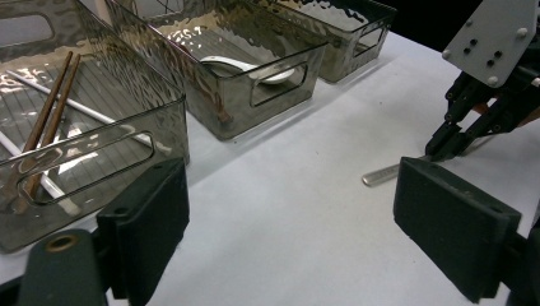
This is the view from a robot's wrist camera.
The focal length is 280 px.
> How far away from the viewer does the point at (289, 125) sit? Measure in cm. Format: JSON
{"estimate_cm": 32.2}
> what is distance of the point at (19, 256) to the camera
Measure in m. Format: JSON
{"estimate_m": 0.189}
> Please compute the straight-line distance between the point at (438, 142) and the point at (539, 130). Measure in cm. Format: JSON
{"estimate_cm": 20.8}
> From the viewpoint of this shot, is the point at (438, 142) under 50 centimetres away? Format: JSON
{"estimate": true}
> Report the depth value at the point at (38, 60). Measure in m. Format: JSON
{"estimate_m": 0.343}
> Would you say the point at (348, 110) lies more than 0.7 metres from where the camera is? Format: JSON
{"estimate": false}
